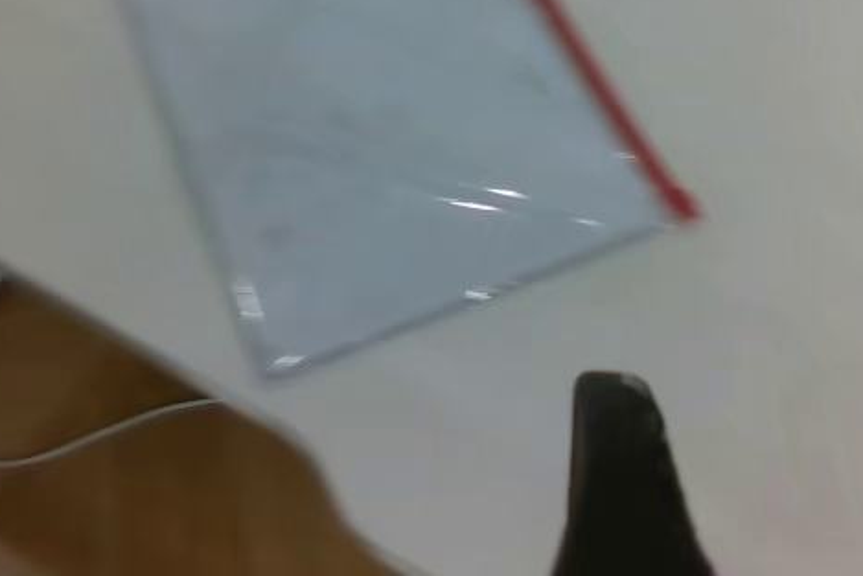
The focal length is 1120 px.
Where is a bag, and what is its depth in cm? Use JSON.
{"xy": [359, 80], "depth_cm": 61.9}
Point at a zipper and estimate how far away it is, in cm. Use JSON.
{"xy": [562, 15], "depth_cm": 64.6}
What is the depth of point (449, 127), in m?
0.602
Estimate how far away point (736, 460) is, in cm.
50.7
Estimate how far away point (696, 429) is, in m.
0.515
